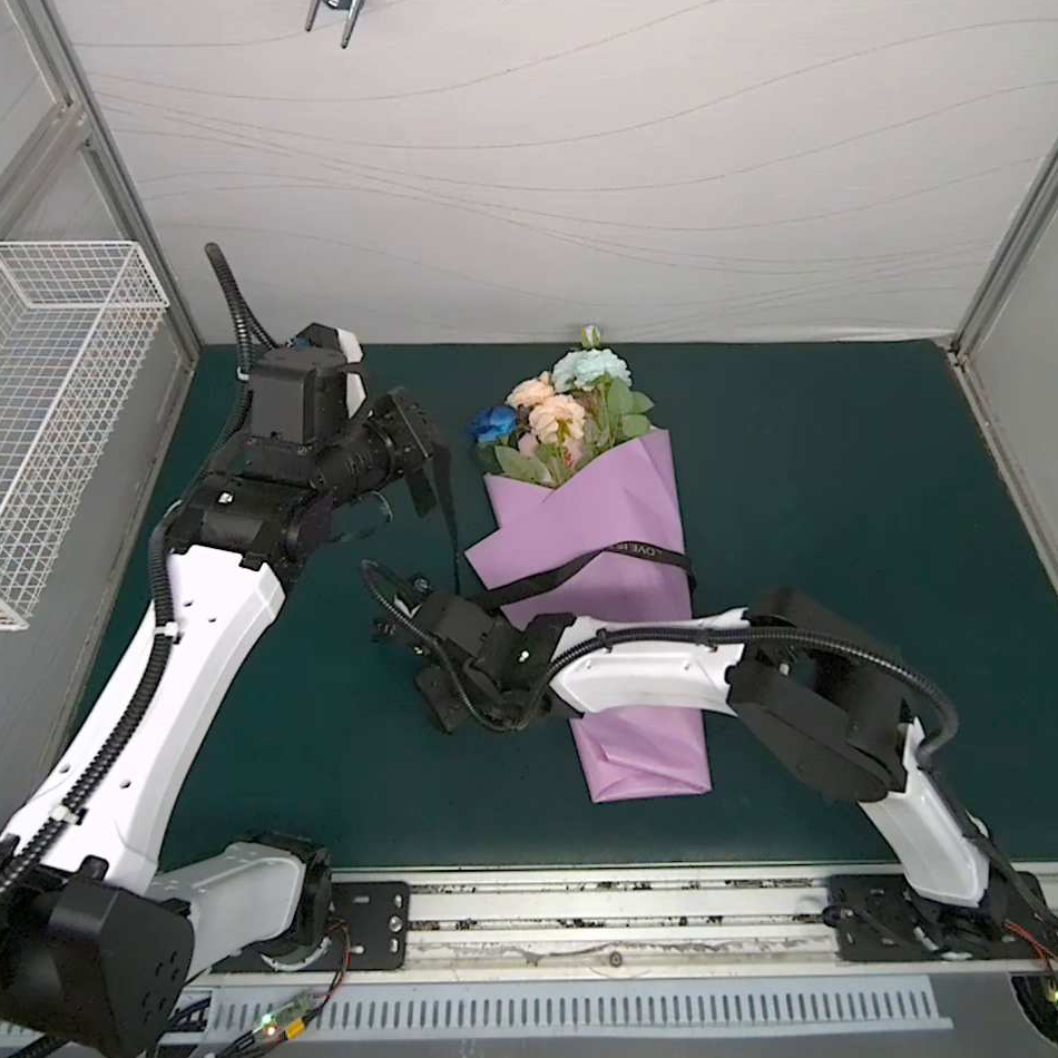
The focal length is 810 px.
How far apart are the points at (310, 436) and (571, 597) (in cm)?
47.4
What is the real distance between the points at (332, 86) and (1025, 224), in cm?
91.2
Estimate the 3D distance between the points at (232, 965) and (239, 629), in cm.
44.6
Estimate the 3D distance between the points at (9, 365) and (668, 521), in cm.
72.5
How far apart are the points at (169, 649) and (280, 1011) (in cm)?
44.8
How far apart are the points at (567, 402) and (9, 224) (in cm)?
65.3
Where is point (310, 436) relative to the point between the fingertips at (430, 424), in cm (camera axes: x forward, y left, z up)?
-20.7, 5.3, -0.6
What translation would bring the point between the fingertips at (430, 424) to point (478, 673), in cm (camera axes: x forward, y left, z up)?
-7.0, -5.2, -21.4
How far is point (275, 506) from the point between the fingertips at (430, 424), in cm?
26.7
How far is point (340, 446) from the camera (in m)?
0.622
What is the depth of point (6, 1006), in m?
0.408
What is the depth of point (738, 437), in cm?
112.8
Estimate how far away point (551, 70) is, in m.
0.940
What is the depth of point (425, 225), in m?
1.099
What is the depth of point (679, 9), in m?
0.891
